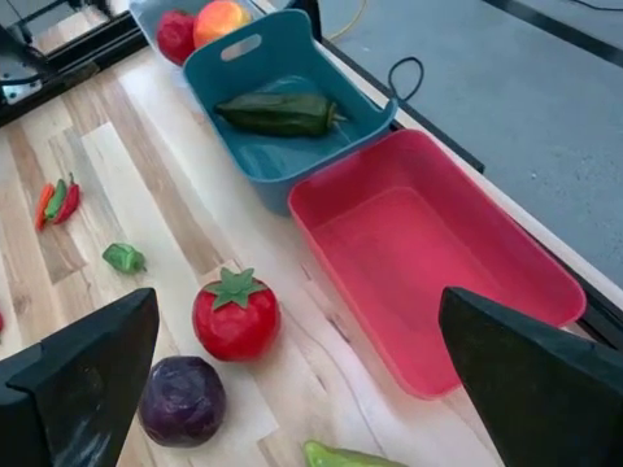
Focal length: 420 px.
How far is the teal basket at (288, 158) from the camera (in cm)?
43.5
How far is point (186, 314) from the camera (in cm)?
38.0
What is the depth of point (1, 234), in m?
0.477
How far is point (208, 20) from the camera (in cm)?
46.4
